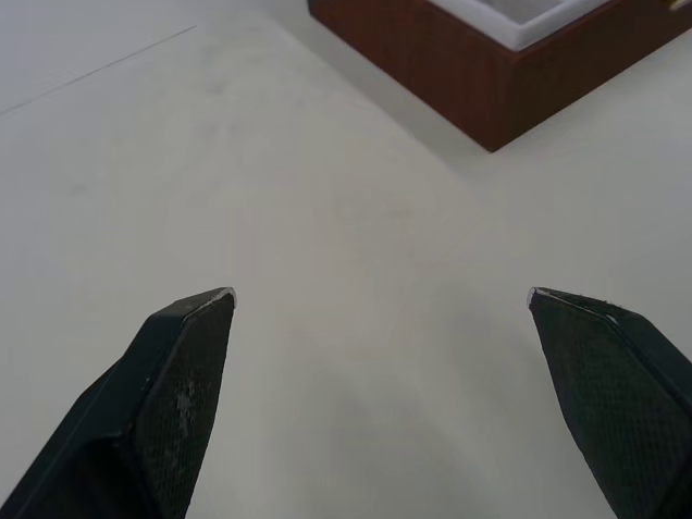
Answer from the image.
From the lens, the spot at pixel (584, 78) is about 0.21 metres away.
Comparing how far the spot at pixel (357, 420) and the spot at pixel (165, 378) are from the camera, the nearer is the spot at pixel (165, 378).
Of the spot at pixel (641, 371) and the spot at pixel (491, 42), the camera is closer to the spot at pixel (641, 371).
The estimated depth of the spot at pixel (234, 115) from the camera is 0.24 metres.
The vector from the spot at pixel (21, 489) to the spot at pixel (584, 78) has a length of 0.25 metres.
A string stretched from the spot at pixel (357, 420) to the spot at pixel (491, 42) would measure 0.16 metres.
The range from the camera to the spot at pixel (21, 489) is 0.05 metres.
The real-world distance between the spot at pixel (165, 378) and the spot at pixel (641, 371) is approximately 0.07 metres.
